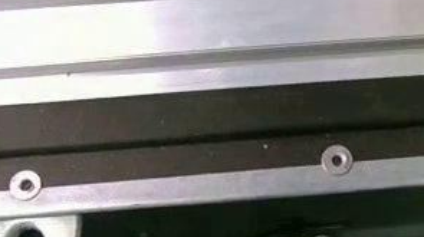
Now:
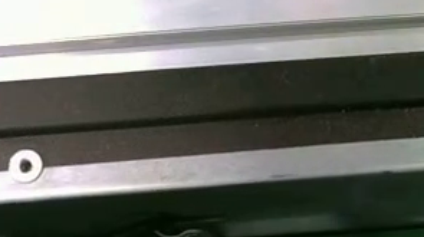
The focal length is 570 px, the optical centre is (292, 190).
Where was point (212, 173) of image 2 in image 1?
out of view
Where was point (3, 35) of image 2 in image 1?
[108, 49]
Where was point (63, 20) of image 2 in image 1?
[166, 36]
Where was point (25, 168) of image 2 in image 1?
[333, 162]
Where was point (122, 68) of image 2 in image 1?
[225, 81]
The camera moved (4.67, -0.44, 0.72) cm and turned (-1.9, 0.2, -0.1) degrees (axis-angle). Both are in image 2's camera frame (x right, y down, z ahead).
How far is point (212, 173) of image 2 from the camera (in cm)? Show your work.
Same point in image 1: out of view, so can't triangulate
Depth ≈ 8.5 cm
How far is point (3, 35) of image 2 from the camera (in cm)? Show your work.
Same point in image 1: (108, 49)
Lens distortion: small
Without the rotation = (108, 49) rotated by (1.9, -0.2, 0.1) degrees = (104, 28)
Parallax in x = 104 − 3 = 101 px
Pixels from centre = 104 − 292 = -188 px
Depth = (focal length × move right − pixels from centre × move ahead) / parallax = (570 × 4.67 − (-188) × 0.72) / 101 = (2661.9 − (-135.36)) / 101 = 2797.26 / 101 = 27.7 cm
